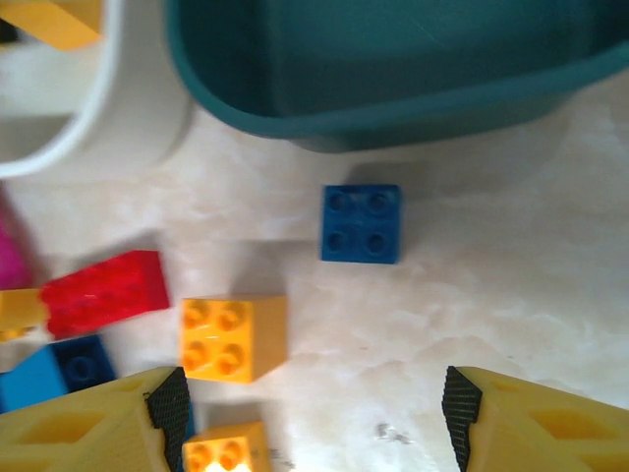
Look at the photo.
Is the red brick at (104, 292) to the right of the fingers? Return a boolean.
false

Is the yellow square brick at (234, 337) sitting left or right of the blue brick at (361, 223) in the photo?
left

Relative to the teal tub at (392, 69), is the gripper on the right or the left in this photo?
left

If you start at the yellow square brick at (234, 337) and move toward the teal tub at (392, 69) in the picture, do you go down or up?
up

